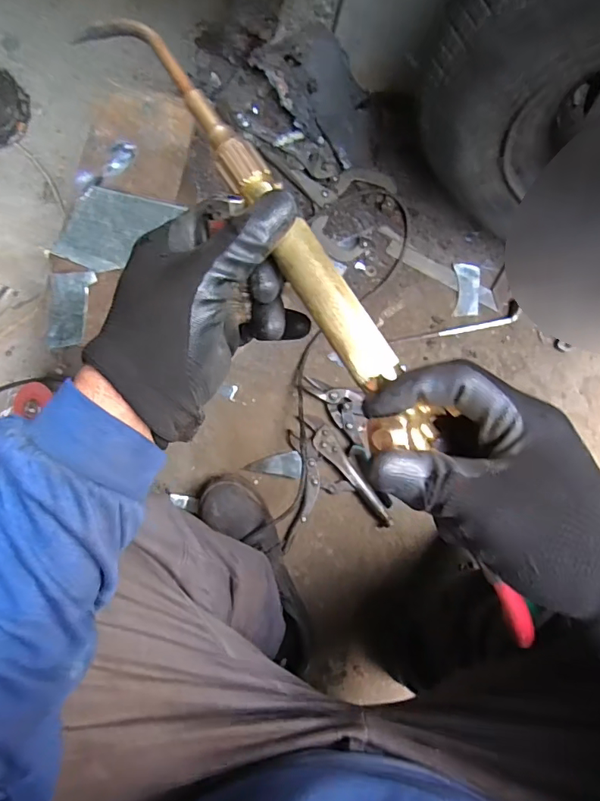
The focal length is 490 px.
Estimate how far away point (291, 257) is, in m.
0.260
